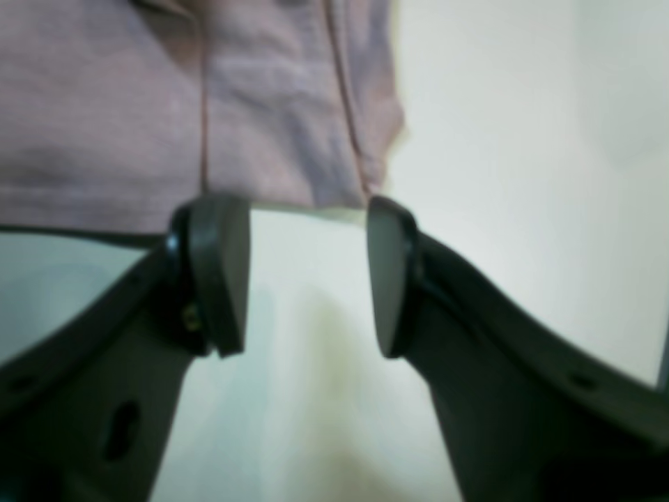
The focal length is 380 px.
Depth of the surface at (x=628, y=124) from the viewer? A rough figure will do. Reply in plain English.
The distance between the camera and the surface at (x=628, y=124) comes out to 21 centimeters.
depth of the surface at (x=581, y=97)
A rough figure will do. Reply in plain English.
The depth of the surface at (x=581, y=97) is 20 centimeters.
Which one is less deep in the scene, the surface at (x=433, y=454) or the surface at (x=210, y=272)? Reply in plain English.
Depth-wise, of the surface at (x=433, y=454) and the surface at (x=210, y=272), the nearer is the surface at (x=210, y=272).
